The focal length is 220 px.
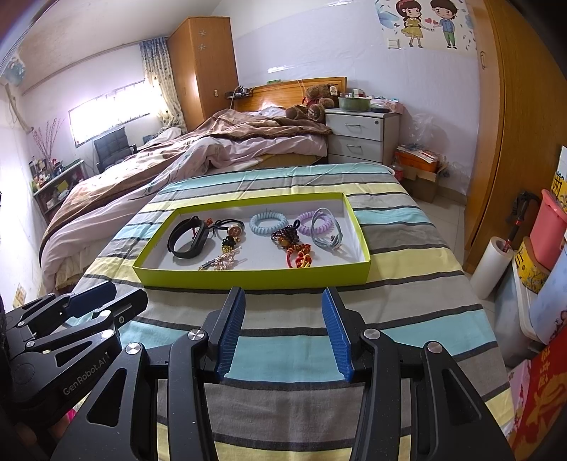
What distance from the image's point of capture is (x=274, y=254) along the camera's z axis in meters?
0.271

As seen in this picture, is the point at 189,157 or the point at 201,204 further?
the point at 189,157

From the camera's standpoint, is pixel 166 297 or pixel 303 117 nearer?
pixel 166 297

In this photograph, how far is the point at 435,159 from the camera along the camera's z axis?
1.155m

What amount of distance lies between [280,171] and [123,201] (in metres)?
0.601

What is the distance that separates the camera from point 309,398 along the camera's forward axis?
0.131 m

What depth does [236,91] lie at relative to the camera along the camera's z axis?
208.2 centimetres

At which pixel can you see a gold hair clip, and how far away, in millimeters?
(222, 262), 264 millimeters

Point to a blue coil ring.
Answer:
(268, 223)

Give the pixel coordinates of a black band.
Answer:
(190, 238)

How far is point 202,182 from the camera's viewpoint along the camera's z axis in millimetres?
521

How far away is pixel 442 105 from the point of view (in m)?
0.996

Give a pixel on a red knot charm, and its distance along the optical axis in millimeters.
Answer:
[299,261], 246 millimeters

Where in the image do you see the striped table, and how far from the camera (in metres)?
(408,284), 0.207 metres

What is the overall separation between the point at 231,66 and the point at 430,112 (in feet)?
7.438

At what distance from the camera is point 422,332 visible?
0.158m

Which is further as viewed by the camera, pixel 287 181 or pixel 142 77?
pixel 142 77

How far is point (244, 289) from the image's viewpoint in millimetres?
230

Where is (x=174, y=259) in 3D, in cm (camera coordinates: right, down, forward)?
(-15.2, 3.0, 28.4)

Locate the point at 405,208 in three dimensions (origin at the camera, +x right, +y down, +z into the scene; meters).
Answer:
(0.206, -0.050, 0.320)

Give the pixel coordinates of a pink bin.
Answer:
(548, 227)

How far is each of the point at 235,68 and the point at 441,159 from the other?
2.466 metres

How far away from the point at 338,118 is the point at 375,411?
4.733 feet
